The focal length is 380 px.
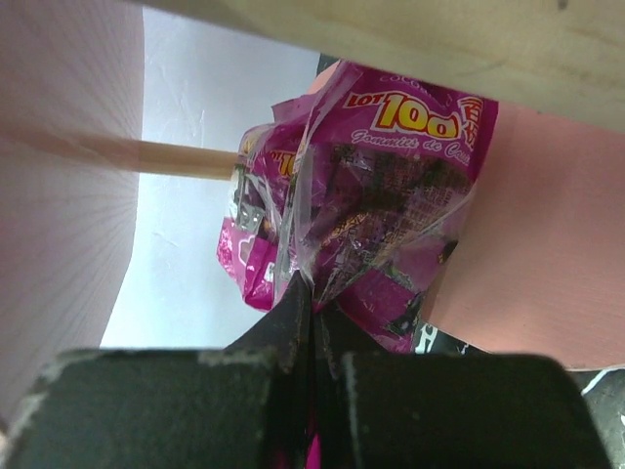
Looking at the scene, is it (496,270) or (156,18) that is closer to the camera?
(496,270)

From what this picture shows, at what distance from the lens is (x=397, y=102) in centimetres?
12.5

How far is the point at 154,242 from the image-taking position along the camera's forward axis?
1.682ft

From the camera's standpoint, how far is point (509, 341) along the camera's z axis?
0.154 m

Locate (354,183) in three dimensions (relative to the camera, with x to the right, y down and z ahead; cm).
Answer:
(1.3, -1.8, 12.6)

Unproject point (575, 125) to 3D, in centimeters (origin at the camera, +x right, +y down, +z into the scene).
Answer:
(9.0, -3.9, 13.2)

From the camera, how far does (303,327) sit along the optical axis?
96 millimetres

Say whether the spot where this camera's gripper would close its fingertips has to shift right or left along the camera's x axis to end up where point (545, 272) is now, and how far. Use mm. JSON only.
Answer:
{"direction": "right", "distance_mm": 86}

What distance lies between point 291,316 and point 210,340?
21.23 inches

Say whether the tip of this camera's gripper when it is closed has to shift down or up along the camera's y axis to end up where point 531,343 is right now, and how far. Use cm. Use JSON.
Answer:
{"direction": "down", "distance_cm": 2.1}

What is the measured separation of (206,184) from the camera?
0.504 meters

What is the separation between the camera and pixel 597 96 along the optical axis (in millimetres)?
61

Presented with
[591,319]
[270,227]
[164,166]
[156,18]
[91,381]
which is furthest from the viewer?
[156,18]

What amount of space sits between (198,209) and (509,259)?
0.432 m

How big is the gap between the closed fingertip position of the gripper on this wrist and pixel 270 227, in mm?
135

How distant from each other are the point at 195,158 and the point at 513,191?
0.998ft

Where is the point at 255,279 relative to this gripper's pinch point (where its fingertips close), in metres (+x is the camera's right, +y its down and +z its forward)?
(-0.042, 0.010, 0.125)

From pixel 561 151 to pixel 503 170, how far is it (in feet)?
0.083

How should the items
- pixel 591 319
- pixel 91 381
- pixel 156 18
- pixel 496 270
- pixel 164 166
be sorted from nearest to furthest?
pixel 91 381 → pixel 591 319 → pixel 496 270 → pixel 164 166 → pixel 156 18

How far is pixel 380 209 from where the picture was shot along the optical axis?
0.126 meters

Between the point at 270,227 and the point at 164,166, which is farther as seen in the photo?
the point at 164,166

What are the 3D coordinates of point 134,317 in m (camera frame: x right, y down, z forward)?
(-0.261, 0.112, 0.544)

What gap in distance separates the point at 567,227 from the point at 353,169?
0.258 feet

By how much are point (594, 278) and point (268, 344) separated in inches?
4.32

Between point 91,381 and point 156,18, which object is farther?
point 156,18

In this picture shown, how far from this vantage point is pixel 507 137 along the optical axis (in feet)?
0.517

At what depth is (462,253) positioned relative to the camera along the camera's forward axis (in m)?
0.179
